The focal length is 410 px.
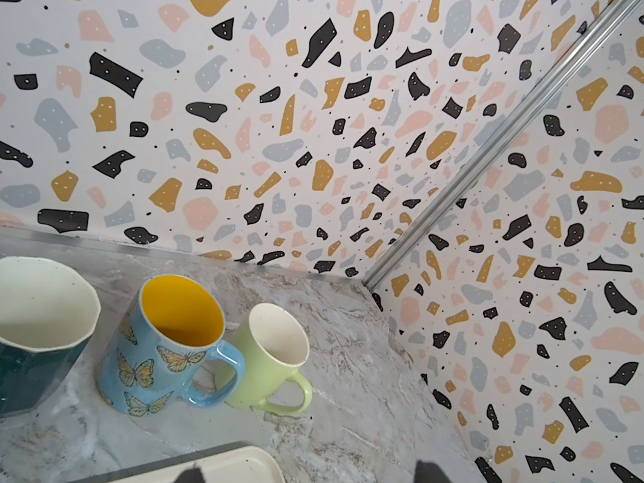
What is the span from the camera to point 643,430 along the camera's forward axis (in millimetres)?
659

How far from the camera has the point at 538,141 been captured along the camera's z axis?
2.702 ft

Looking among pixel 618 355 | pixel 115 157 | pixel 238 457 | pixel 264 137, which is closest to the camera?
pixel 238 457

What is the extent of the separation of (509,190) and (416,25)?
406mm

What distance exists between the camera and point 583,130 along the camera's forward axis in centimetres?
78.1

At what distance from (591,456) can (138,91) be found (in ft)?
2.82

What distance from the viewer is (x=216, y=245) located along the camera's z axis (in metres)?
0.68

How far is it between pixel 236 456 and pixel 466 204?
67.8 cm

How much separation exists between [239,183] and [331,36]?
0.751ft

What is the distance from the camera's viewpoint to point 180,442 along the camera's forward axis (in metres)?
0.41

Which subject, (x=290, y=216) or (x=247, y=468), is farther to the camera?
(x=290, y=216)

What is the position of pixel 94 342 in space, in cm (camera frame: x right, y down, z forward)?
(-24.3, 10.1, 42.3)

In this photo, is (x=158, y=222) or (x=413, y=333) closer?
(x=158, y=222)

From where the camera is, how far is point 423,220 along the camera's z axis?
92.4 cm

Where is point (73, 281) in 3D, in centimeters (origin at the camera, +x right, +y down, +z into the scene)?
(-20.6, 3.1, 33.1)

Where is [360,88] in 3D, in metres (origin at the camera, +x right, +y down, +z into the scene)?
(0.054, -0.207, 0.607)

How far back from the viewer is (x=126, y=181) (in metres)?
0.52

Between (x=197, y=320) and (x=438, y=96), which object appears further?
(x=438, y=96)

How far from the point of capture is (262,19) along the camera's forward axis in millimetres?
472

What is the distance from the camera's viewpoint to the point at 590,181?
765mm

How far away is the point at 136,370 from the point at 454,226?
0.72 m

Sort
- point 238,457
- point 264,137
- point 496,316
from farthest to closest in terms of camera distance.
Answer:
1. point 496,316
2. point 264,137
3. point 238,457

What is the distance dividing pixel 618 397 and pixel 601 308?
0.456ft
